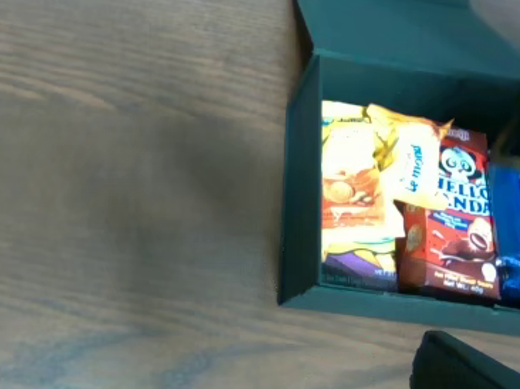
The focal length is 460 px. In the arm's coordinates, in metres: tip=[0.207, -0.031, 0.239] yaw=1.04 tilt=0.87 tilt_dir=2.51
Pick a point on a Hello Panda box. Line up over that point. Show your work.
Hello Panda box: at (448, 269)
Where the gripper would land: (155, 380)
Offset right in the image ≈ 0.203 m
Offset up in the image ≈ 0.074 m
Image right, in the arm's axes = (cos(yaw), sin(yaw)) = (cos(1.04), sin(1.04)) = (0.506, 0.862)
Image up, in the arm's axes = (-sin(yaw), cos(yaw)) = (-0.862, 0.506)
Move = offset right · image right + offset up · image up = 0.203 · (0.506, 0.862) + 0.074 · (-0.862, 0.506) = (0.039, 0.212) m
Target = tip + move = (0.207, -0.031) + (0.039, 0.212) = (0.246, 0.181) m
Distance to move = √(0.039² + 0.212²) = 0.216 m
Lined up before moving (within 0.02 m)? 0.216 ≥ 0.02, so no
